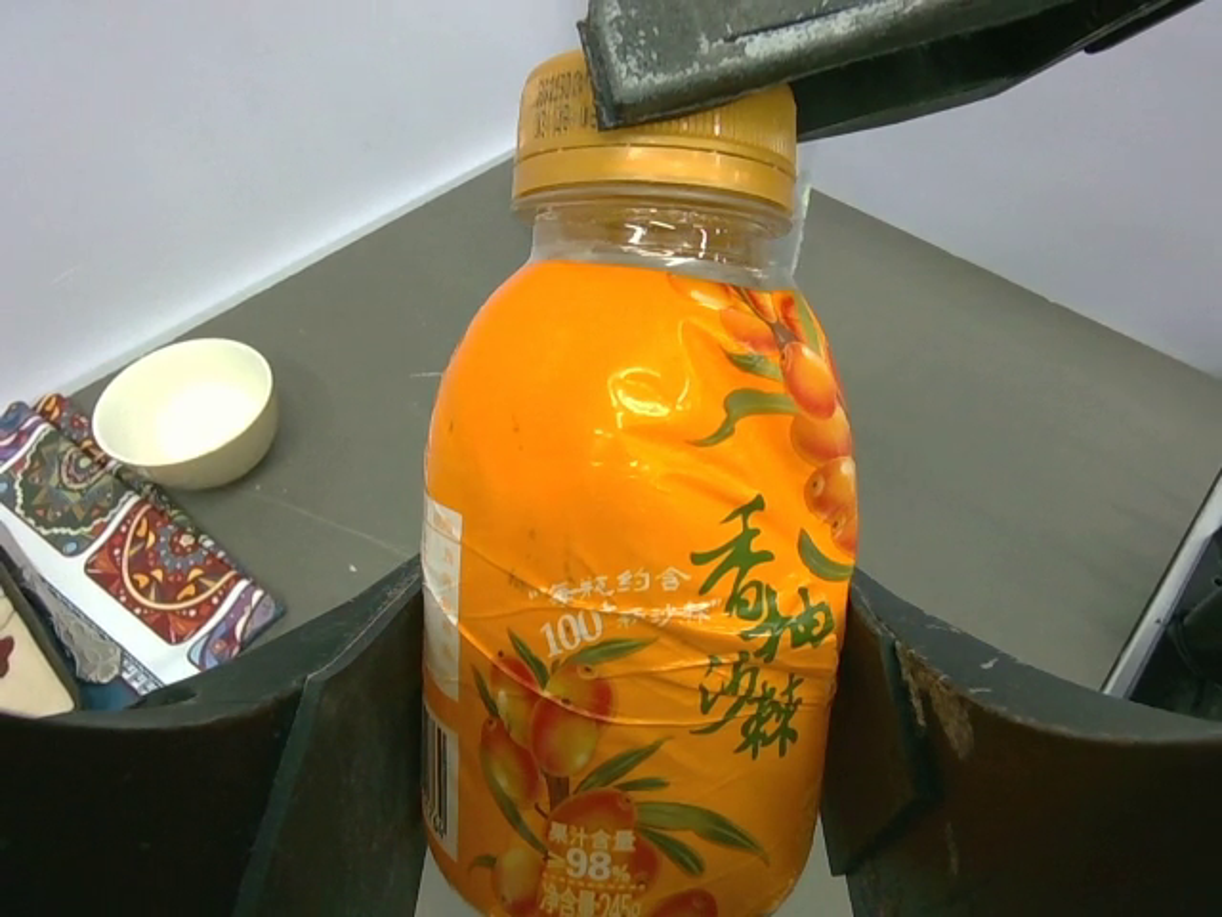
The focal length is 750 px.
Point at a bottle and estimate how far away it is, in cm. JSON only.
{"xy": [638, 553], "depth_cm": 8.4}
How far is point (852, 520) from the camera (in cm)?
10.1
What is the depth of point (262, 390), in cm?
52.3
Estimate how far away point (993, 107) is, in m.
0.629
